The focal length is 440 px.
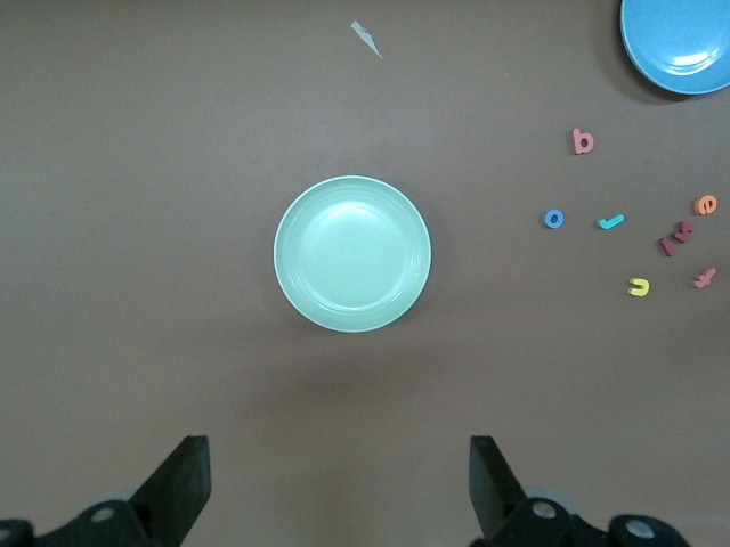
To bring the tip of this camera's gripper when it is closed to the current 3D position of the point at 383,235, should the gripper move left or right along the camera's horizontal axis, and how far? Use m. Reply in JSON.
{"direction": "right", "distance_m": 0.030}

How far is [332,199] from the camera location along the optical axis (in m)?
0.562

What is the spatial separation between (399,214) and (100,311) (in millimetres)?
410

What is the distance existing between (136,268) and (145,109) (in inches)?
7.81

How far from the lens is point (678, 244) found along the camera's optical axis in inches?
23.73

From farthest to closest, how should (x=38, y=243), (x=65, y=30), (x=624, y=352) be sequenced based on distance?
(x=624, y=352)
(x=38, y=243)
(x=65, y=30)

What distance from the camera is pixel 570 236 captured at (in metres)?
0.593

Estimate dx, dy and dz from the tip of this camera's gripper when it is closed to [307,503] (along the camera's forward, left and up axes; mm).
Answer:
(466, 77, -260)

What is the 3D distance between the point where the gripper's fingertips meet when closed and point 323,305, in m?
0.416

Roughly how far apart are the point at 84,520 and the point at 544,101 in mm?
616

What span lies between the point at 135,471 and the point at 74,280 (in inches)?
10.80

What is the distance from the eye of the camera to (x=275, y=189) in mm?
563

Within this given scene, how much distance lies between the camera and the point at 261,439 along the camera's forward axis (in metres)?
0.613

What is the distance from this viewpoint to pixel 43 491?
60.7 centimetres

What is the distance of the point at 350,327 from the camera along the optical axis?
572mm

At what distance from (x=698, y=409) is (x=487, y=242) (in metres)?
0.408

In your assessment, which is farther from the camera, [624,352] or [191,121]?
[624,352]

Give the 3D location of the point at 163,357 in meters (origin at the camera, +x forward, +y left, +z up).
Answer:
(0.588, 0.274, -0.105)

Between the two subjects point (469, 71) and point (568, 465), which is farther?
point (568, 465)

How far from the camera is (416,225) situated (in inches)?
21.96

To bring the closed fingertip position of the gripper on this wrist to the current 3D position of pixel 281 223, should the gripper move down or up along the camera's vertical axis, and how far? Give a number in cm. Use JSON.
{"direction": "up", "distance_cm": 12.9}

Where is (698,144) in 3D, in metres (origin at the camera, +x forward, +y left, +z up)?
(0.583, -0.439, 0.179)

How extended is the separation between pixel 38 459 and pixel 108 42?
55.5 cm

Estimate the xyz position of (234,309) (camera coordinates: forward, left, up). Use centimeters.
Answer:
(58.4, 17.7, -4.1)

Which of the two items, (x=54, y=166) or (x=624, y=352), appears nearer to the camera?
(x=54, y=166)

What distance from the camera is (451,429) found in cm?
62.5

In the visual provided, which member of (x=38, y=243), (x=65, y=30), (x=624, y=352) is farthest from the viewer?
(x=624, y=352)
